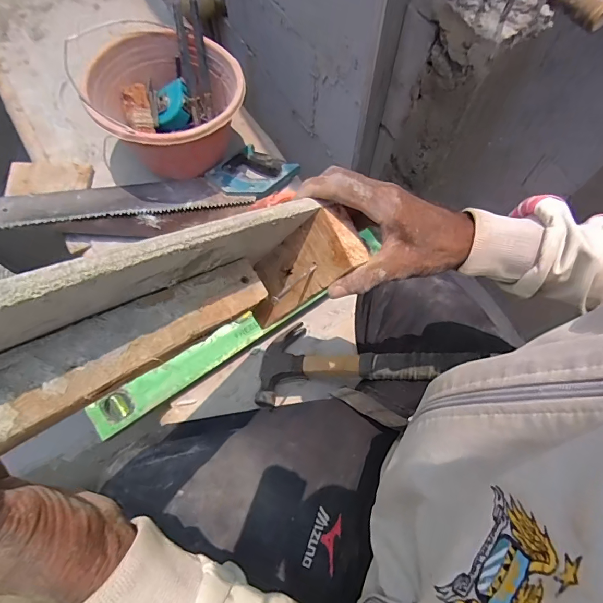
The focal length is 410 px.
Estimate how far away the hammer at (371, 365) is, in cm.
58.3
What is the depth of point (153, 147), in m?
0.643
